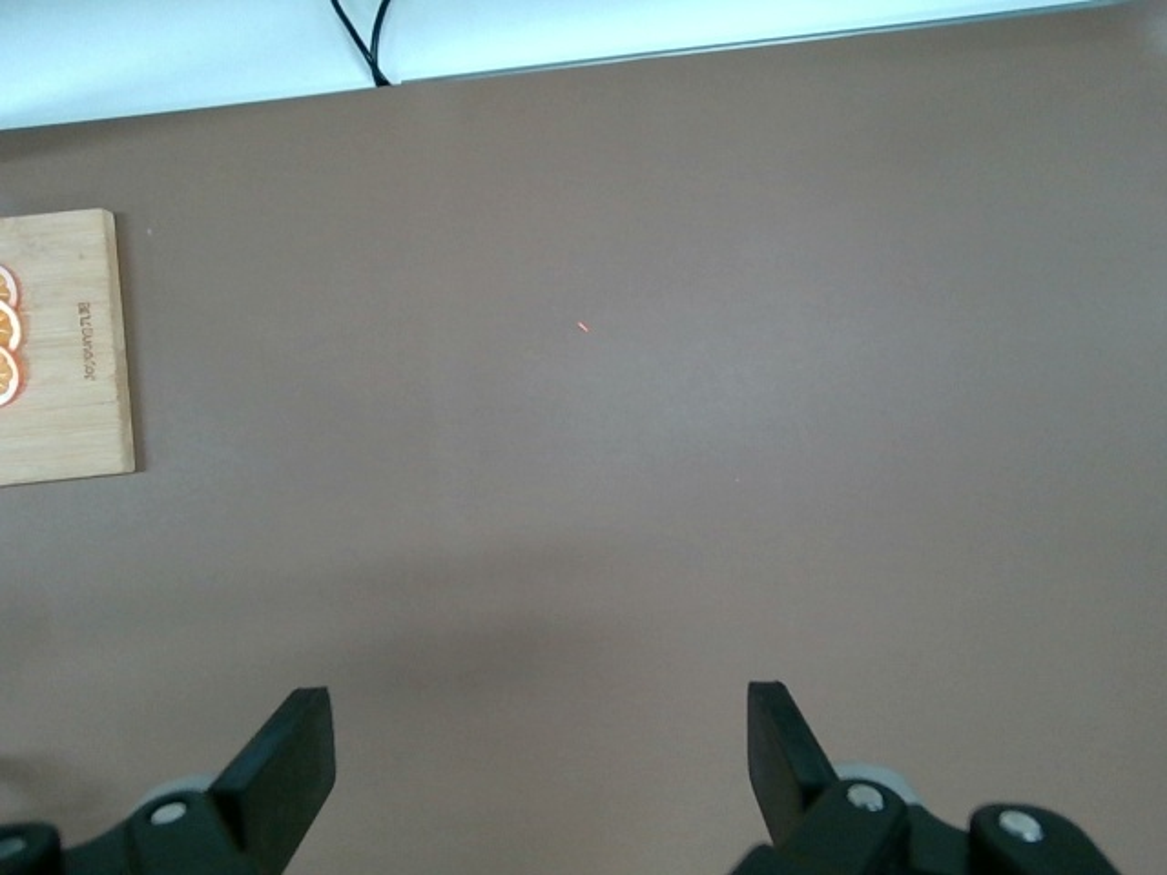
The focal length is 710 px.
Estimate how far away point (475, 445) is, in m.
0.633
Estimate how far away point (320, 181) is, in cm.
64.2
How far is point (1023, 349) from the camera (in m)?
0.625
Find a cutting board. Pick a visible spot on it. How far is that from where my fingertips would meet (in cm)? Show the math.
Where the fingertips would meet: pixel (541, 697), depth ≈ 16.4 cm
Cutting board: pixel (66, 429), depth ≈ 62.4 cm
Forward = object depth - fingertip depth = 62.4 - 16.4 = 46.0 cm
Right of the fingertips ≈ -45.5 cm
Down from the fingertips ≈ -7.0 cm
Distance = √(forward² + right² + down²) = √(46.0² + (-45.5)² + (-7.0)²) = 65.1 cm
